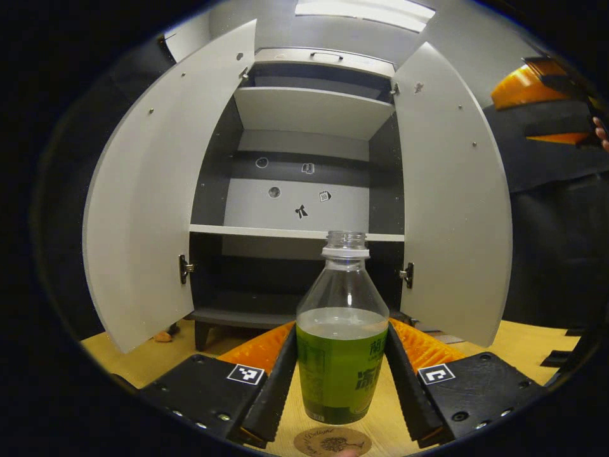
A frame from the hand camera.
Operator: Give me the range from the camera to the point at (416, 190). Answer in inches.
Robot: 14.4 in
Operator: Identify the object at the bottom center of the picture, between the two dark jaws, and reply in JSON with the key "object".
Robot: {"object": "clear plastic bottle with green liquid"}
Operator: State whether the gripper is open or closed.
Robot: The gripper is partly open, with its jaws on either side of a bottle.
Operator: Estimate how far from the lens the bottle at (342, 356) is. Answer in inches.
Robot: 3.7 in
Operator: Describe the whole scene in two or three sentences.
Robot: A gripper with black and orange parts holds a clear bottle of green liquid in front of a tall cabinet. The cabinet's white doors stand wide open, showing mostly empty shelves and a few small markings on the back panel. The floor is yellowish, the surroundings are dark, and part of another orange device is visible at the right.
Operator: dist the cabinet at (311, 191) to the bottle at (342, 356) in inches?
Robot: 24.2 in
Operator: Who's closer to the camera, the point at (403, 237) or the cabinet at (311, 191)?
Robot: The point at (403, 237)
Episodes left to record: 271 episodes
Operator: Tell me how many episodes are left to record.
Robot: There are 271 episodes left to record.
